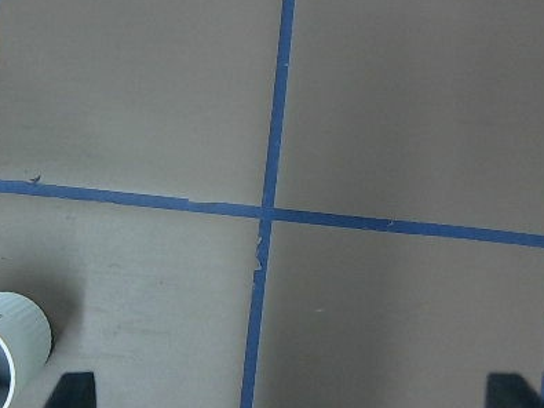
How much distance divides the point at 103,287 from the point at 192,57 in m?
0.201

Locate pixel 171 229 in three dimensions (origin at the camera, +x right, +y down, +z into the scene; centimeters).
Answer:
(-8.2, 2.1, 52.0)

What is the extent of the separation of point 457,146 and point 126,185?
272mm

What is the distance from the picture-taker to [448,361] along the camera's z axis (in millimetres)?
538

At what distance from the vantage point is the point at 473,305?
0.536m

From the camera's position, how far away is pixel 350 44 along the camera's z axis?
51.7cm

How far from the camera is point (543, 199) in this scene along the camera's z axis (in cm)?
53.3

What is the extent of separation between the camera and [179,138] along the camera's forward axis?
20.30 inches

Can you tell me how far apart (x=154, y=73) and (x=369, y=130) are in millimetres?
181

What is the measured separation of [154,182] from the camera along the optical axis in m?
0.517

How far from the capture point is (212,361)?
0.529 m

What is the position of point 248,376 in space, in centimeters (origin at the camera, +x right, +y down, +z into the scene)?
(-1.9, 14.0, 53.1)

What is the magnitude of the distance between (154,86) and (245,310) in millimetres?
198

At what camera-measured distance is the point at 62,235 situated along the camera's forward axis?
1.695ft

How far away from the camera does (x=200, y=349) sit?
528 millimetres

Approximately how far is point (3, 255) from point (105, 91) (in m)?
0.158

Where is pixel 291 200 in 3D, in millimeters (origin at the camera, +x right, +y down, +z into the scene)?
(16, -3, 523)

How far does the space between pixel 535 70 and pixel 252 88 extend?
23.0 centimetres
